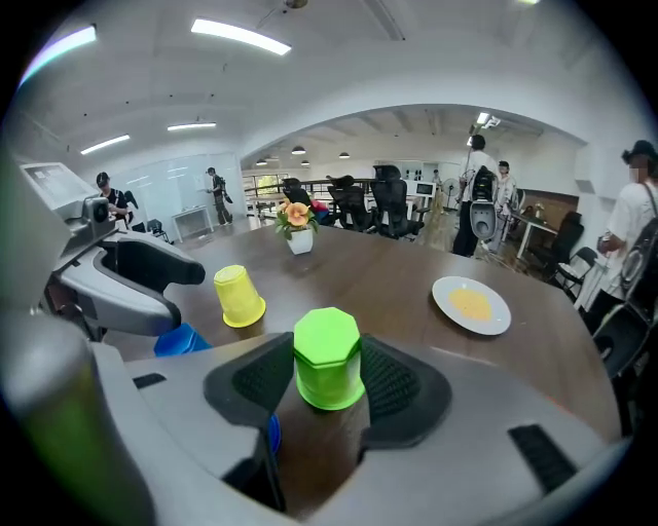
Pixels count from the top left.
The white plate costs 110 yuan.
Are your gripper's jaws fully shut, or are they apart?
They are apart, with a green object between them.
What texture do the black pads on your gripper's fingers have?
They have a textured, grid-like surface.
Can you tell me which is farther away, the green cup at (327, 360) or the point at (234, 251)?
Comparing the point at (234, 251) and the green cup at (327, 360), the more distant object is the point at (234, 251).
distance camera the point at (192, 207)
Roughly is fine.
The distance from the camera to the point at (192, 207) is 11 ft.
How much distance separates the camera from the point at (192, 213)? Roughly is fine.
Looking through the camera, the point at (192, 213) is about 11 ft away.
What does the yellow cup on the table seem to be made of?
Plastic
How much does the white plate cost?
110 yuan
